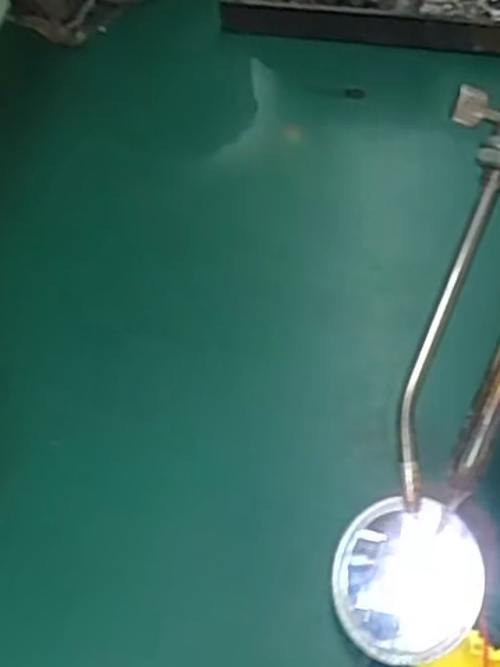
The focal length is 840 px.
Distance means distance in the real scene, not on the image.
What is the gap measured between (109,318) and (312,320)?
0.116 meters

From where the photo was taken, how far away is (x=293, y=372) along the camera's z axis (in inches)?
19.61

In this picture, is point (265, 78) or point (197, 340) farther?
point (197, 340)

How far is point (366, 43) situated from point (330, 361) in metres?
0.184

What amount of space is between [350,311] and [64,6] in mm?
219

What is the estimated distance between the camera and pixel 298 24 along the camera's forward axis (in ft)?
1.310

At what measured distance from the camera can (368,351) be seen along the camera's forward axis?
498 mm

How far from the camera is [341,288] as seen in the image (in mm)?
479

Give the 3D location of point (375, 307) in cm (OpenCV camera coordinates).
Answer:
(7.4, -1.5, 48.5)

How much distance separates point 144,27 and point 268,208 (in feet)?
0.359

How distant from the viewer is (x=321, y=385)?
501mm

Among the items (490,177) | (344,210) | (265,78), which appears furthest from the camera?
(344,210)

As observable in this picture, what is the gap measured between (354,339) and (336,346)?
1.2cm

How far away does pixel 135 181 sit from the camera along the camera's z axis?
45.5 cm

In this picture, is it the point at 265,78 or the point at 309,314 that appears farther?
the point at 309,314

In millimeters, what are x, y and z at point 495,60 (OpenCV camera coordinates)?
(116, -129, 389)

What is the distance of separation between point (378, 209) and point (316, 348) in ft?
0.306

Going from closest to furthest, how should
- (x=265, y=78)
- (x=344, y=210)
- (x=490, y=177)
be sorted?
(x=490, y=177) → (x=265, y=78) → (x=344, y=210)

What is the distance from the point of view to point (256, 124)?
1.385ft

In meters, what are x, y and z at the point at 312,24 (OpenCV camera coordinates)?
(0.030, -0.146, 0.398)

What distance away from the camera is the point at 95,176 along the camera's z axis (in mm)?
453

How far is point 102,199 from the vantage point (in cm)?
45.8

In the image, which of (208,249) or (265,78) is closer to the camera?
(265,78)
